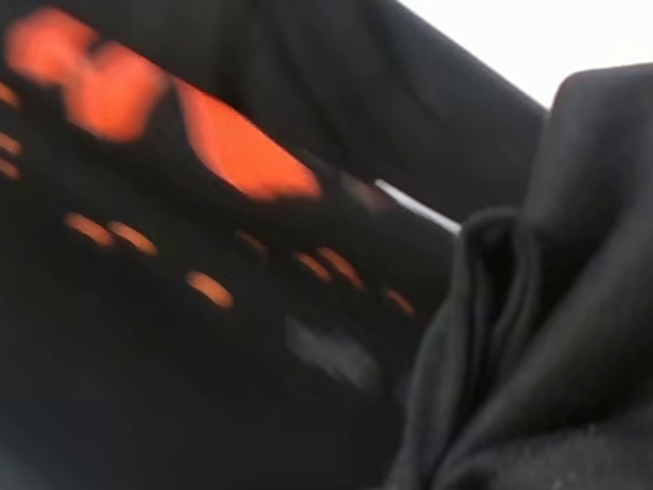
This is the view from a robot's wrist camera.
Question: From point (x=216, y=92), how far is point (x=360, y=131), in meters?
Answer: 0.039

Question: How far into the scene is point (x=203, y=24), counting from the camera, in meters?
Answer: 0.261

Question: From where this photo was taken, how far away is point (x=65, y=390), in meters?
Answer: 0.241

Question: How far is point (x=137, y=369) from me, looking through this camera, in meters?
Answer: 0.241

